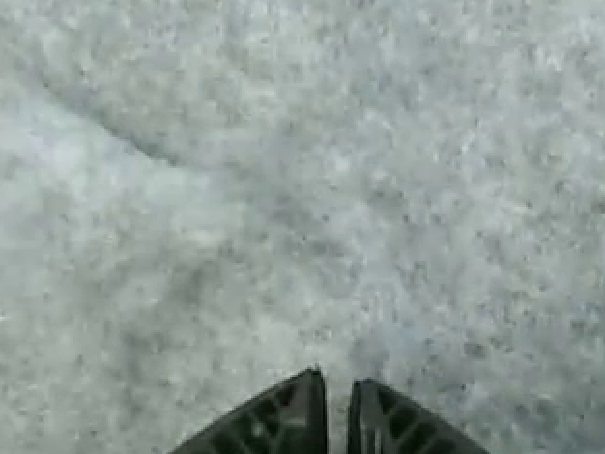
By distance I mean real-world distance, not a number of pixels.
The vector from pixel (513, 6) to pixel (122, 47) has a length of 7cm.
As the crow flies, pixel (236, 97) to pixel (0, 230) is 4cm.
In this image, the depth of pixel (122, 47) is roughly 15cm.
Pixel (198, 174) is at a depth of 14cm.
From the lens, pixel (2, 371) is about 14cm away.
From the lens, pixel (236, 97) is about 15cm away.
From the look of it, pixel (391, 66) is 15cm from the camera.
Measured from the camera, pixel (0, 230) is 14cm away.
